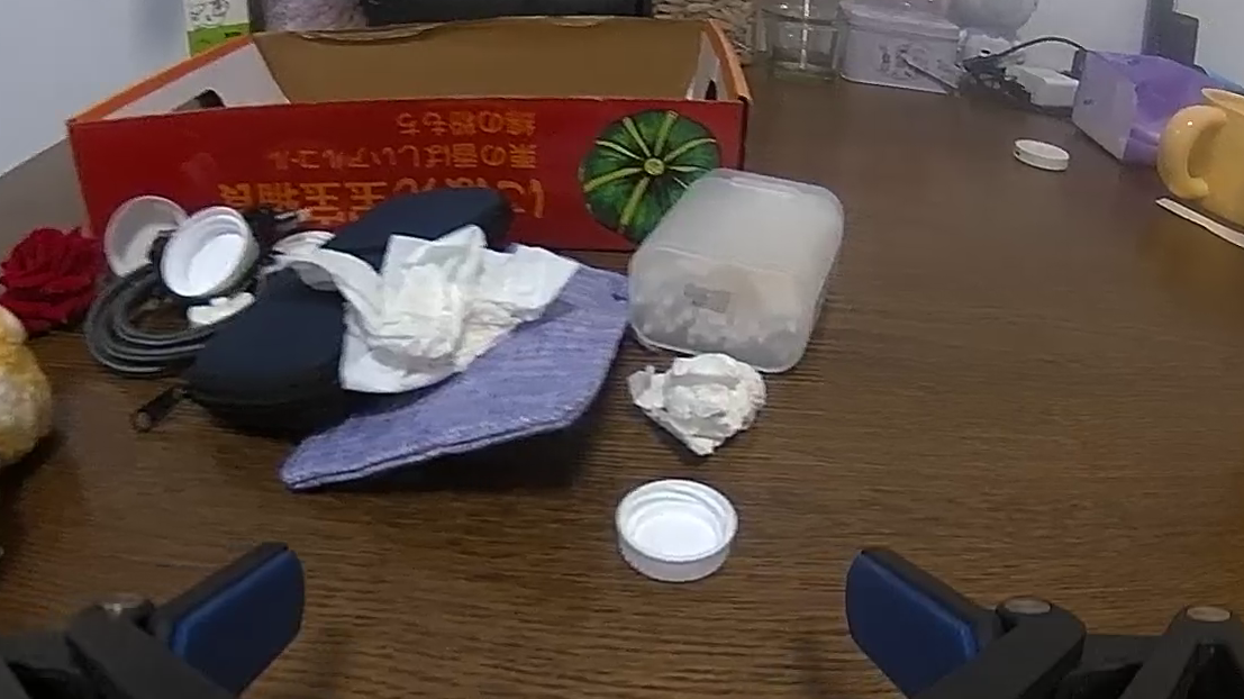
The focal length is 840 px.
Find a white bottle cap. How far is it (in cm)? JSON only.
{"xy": [675, 529], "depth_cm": 20.7}
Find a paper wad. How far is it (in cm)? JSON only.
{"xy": [701, 400], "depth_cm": 24.1}
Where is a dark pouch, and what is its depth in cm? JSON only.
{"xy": [308, 330], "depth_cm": 24.7}
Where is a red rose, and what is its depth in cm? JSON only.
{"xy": [50, 274], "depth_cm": 30.9}
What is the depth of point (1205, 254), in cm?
38.3
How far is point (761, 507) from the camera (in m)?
0.23
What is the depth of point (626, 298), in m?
0.28
